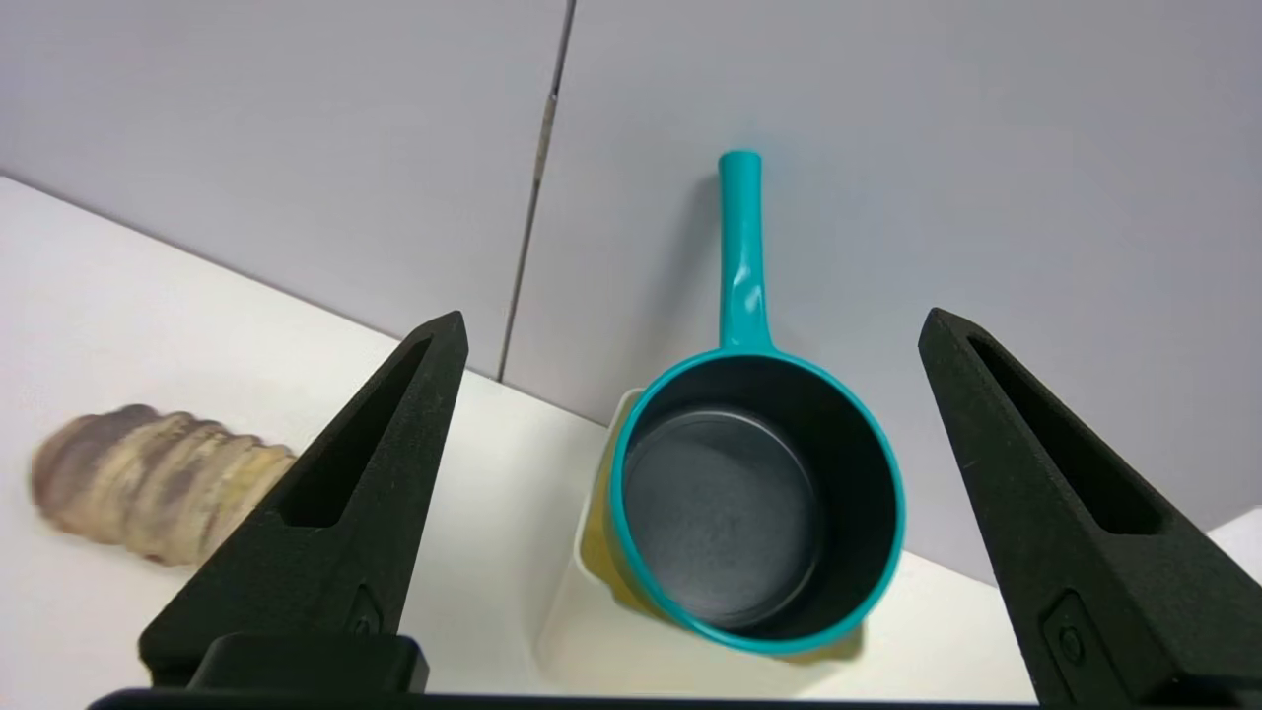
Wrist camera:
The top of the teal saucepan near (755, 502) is 211 millimeters above the table.
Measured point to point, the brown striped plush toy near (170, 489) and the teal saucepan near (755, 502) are 267 millimeters apart.
